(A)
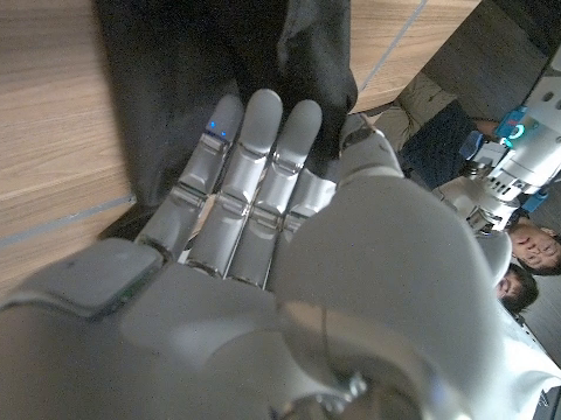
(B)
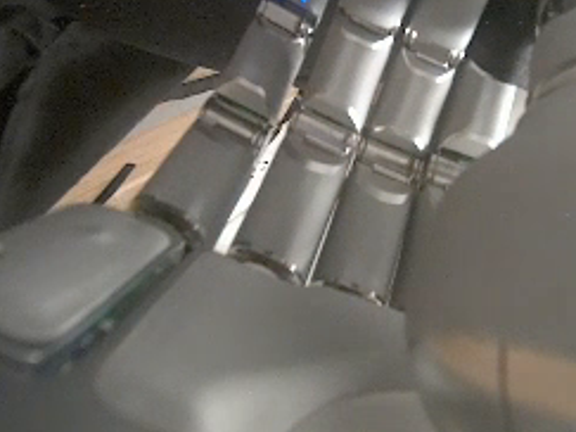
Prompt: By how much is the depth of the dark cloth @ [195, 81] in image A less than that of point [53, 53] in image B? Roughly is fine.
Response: 4 in

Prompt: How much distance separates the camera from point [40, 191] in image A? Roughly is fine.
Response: 10 in

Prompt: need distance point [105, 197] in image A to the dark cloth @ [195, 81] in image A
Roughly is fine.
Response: 7 in

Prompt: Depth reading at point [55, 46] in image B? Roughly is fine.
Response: 14 in

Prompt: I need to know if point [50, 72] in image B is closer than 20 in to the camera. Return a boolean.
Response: True

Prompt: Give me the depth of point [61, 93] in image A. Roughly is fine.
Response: 8 in

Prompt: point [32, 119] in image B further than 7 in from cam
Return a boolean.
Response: True

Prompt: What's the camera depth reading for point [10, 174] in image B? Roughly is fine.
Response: 14 in

